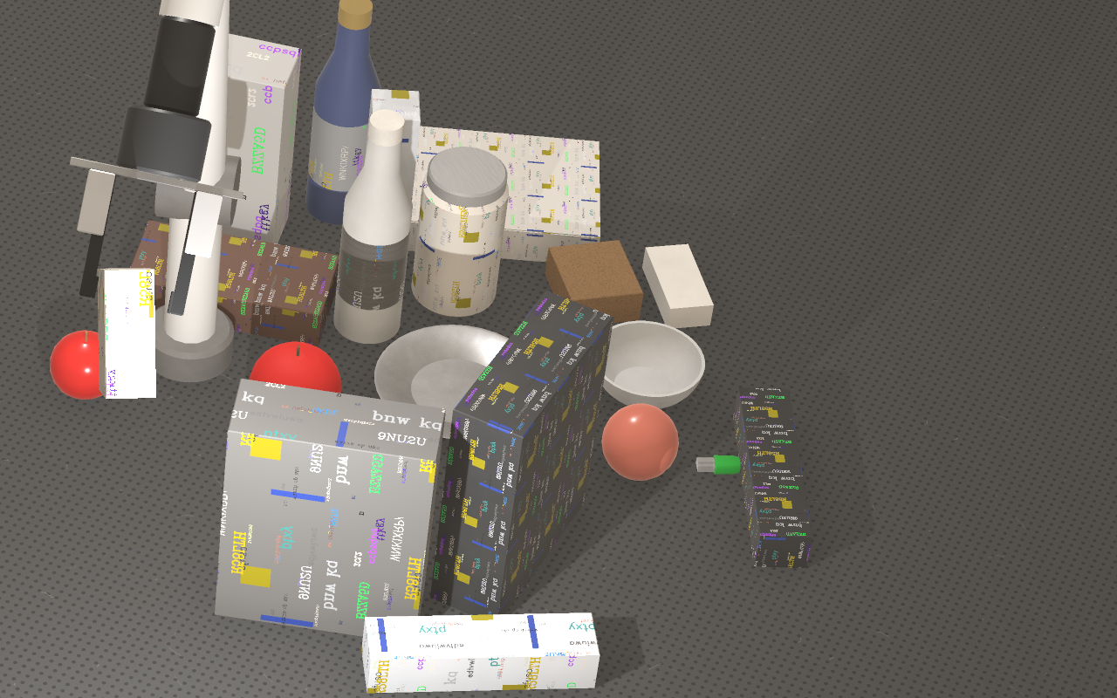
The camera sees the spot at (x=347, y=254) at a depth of 3.4 m.
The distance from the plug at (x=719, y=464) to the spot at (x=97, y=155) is 0.7 m.
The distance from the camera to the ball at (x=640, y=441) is 3.3 m.
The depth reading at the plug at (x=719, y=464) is 3.3 m.
